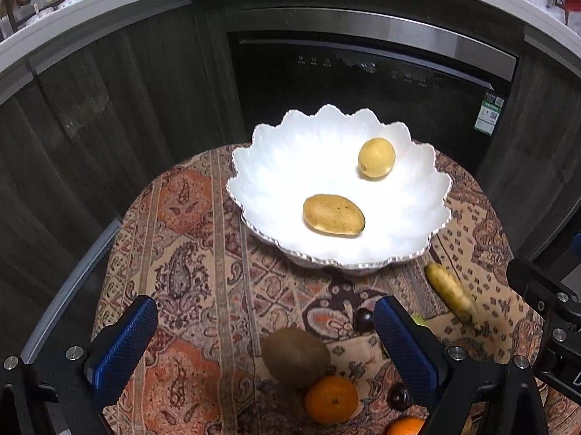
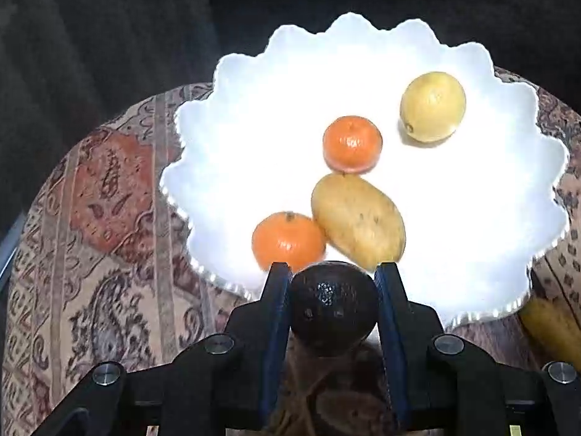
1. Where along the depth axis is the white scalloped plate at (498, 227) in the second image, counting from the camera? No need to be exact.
257 millimetres
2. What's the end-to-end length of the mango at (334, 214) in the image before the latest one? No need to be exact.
75 millimetres
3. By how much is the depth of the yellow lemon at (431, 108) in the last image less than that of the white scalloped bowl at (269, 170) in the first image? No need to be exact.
84 millimetres
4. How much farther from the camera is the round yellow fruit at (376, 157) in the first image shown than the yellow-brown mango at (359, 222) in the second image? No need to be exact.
95 millimetres
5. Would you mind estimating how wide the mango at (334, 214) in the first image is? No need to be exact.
50 millimetres
